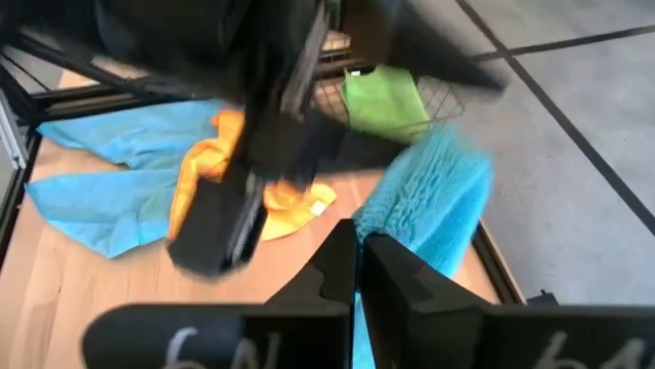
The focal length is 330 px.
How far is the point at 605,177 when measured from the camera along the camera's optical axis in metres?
1.60

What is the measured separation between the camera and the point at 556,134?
5.742 ft

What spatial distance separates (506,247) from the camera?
1.39 meters

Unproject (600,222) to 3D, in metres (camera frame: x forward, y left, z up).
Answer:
(1.468, -1.230, -0.181)

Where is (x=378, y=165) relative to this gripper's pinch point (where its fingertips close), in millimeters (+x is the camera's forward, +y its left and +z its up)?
(20, -10, 25)

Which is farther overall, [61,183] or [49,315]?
[61,183]

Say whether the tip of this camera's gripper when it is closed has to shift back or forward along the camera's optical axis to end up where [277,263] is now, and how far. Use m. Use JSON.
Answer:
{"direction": "forward", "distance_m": 0.396}

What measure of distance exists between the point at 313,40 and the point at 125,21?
0.07 metres

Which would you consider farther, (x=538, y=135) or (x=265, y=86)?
(x=538, y=135)

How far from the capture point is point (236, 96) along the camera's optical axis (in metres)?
0.13

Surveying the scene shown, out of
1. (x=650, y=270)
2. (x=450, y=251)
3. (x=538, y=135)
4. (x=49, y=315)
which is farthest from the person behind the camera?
(x=538, y=135)

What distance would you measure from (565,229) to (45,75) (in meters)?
1.88

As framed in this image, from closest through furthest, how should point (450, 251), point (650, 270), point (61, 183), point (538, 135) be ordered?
point (450, 251), point (61, 183), point (650, 270), point (538, 135)

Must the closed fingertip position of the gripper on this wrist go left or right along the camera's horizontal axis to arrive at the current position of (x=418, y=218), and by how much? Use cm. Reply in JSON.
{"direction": "right", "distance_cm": 2.0}

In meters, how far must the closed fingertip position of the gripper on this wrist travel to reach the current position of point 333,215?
0.44

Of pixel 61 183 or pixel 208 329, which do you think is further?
pixel 61 183

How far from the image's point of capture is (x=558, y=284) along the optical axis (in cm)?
131.1

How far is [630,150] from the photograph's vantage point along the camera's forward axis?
1704 millimetres

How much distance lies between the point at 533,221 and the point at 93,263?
5.254 feet

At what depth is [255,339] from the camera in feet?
0.11

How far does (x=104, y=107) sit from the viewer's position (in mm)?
671

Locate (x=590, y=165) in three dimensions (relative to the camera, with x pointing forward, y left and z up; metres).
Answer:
(1.642, -1.324, 0.085)

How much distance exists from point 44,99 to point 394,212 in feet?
2.74

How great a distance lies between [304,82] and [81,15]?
86 mm

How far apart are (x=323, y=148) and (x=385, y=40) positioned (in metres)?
0.06

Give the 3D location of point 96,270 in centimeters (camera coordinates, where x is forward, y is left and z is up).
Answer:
(49.9, 34.7, -13.3)

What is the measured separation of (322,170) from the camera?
129mm
